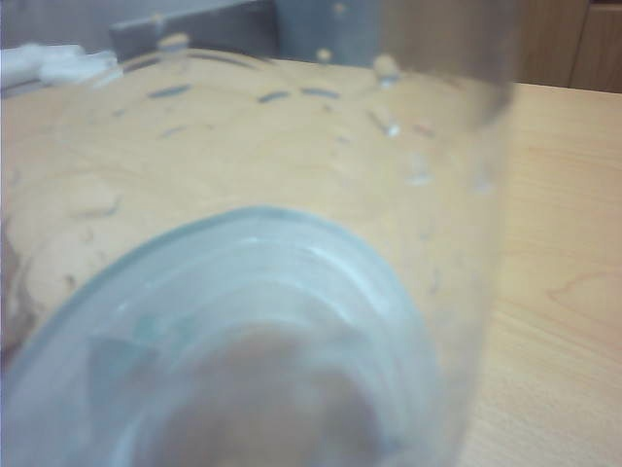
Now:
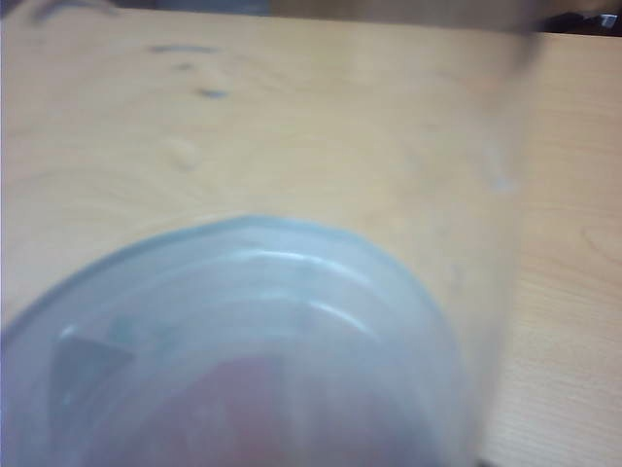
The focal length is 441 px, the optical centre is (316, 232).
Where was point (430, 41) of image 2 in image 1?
[531, 99]
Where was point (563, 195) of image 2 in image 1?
out of view
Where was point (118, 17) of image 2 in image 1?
[240, 64]
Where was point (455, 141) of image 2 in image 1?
[537, 196]
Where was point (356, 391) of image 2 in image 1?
[370, 425]
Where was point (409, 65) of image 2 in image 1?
[504, 120]
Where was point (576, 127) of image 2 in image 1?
out of view
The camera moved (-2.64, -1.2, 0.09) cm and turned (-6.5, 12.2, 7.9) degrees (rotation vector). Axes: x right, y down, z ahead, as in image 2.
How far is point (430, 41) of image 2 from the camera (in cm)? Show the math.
Same point in image 1: (531, 99)
Lens distortion: small
With the camera's turn undone = (531, 99) rotated by (6.5, -12.2, -7.9) degrees = (409, 33)
Parallax in x = 409 - 430 = -21 px
Pixels from centre = 409 - 316 = 93 px
Depth = (focal length · move right - pixels from centre · move ahead) / parallax = (441 · (-2.64) - 93 · 0.09) / (-21) = (-1164.24 - 8.37) / (-21) = -1172.61 / (-21) = 55.8 cm
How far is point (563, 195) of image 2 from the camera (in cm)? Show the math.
Same point in image 1: out of view, so can't triangulate
Depth by eye ≈ 29.9 cm
